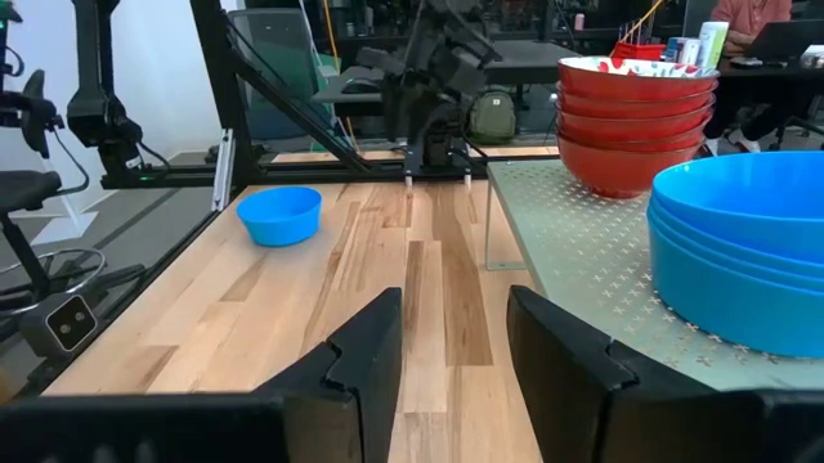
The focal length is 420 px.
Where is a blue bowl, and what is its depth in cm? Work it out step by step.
Position in the image: (273, 232)
Edge pixels: (243, 222), (320, 211)
Size in pixels = sqrt((320 - 243)^2 + (222 - 211)^2) = 78 px
Real size ≈ 10.2 cm
Distance from the camera = focal length * real size / size in pixels = 420 * 10.2 / 78 = 54.9 cm
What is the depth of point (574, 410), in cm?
6.9
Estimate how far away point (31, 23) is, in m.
2.12
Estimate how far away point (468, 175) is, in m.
0.76
